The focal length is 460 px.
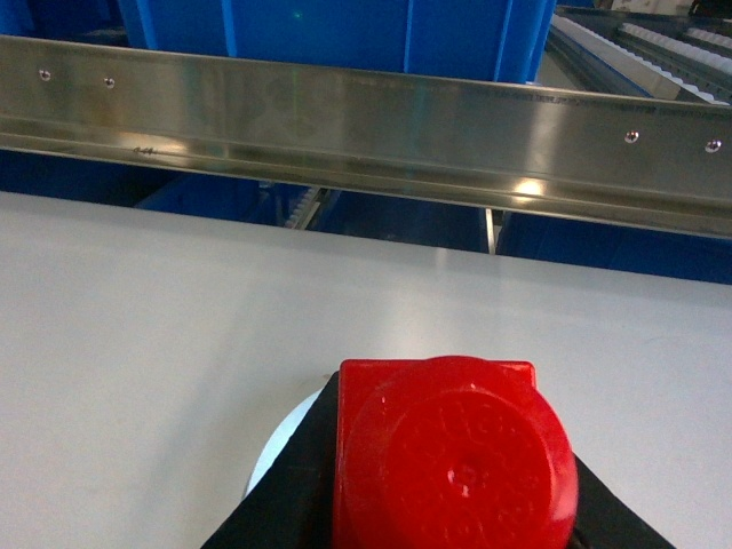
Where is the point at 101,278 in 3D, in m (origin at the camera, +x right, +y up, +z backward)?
(-0.261, 0.005, -0.432)

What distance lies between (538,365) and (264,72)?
1.048 ft

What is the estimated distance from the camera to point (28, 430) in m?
0.322

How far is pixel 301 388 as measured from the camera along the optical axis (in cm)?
35.4

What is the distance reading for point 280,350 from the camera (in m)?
0.379

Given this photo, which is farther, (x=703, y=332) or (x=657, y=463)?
(x=703, y=332)

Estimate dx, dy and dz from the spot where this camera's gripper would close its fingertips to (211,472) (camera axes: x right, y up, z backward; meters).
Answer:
(-0.119, -0.105, -0.204)

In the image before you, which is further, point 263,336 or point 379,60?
point 263,336

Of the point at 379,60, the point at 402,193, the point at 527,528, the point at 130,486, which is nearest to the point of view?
the point at 527,528

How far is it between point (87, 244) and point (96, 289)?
0.243ft

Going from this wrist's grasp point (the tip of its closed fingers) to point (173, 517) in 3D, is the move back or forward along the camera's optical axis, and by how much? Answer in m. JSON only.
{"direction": "forward", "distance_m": 0.183}

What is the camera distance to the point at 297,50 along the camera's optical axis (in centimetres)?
34.5

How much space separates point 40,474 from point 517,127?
412 mm

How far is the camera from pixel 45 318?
0.394 metres

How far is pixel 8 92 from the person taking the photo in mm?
391

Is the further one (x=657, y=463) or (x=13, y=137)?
(x=13, y=137)

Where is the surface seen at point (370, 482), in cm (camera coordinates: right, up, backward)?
(-0.1, -2.7, -6.1)

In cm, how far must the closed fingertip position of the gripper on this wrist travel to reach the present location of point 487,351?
30.1

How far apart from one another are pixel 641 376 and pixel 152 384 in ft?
1.287

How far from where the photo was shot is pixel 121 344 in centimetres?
37.7

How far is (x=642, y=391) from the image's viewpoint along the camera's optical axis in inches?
14.32

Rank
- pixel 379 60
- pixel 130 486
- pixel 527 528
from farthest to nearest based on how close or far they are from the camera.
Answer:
pixel 379 60
pixel 130 486
pixel 527 528

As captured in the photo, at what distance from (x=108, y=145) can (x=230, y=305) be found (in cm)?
18.5

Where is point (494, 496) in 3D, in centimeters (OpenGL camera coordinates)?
(1.5, -2.6, -5.5)

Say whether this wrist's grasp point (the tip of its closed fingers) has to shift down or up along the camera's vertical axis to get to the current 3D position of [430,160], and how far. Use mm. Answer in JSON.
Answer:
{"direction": "up", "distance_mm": 124}

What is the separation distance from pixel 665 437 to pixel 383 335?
0.227 metres

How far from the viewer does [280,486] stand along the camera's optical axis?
63 millimetres
